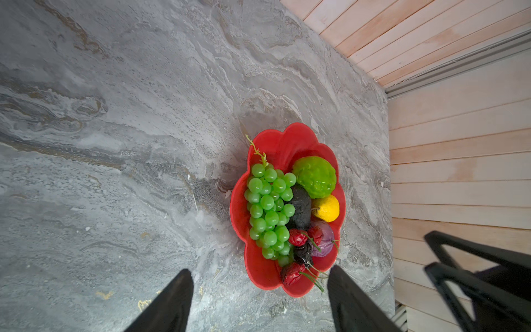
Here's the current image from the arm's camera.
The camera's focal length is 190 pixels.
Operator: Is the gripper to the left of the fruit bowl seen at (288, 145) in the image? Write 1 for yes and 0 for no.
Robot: 1
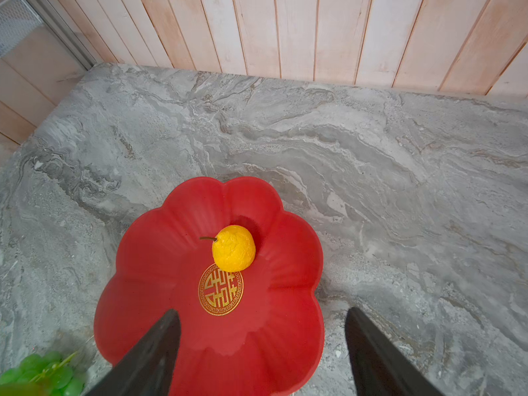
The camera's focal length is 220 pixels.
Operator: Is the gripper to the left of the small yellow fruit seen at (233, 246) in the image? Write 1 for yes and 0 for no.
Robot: 0
